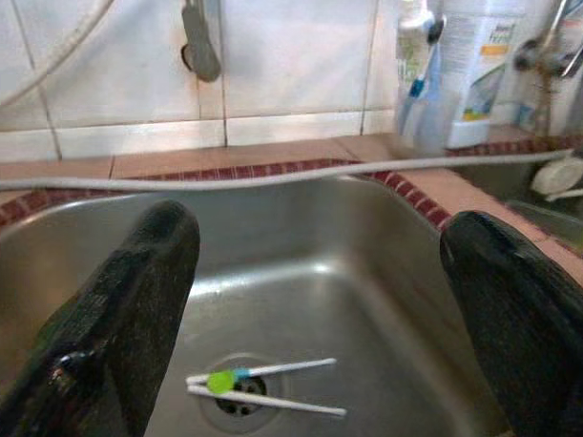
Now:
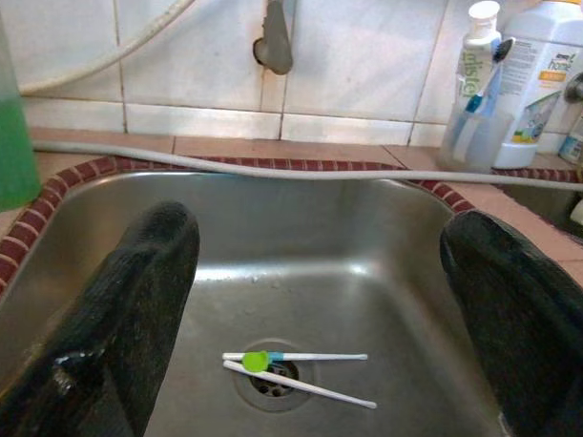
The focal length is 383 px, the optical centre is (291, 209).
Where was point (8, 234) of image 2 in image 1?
out of view
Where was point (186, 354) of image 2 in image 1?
hidden
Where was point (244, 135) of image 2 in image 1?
[188, 146]
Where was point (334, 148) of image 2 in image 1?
[283, 148]
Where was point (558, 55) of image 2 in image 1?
[497, 28]
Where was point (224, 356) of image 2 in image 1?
[188, 380]
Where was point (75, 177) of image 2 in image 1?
[1, 219]
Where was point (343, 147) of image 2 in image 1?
[292, 145]
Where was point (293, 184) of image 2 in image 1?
[241, 193]
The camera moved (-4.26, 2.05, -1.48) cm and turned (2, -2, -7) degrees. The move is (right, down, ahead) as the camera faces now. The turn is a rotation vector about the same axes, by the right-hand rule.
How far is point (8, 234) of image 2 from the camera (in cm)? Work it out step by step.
Same point in image 1: out of view, so can't triangulate
Depth ≈ 27.7 cm
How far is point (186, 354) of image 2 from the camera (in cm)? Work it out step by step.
Same point in image 1: hidden, so can't triangulate
Depth ≈ 39.8 cm
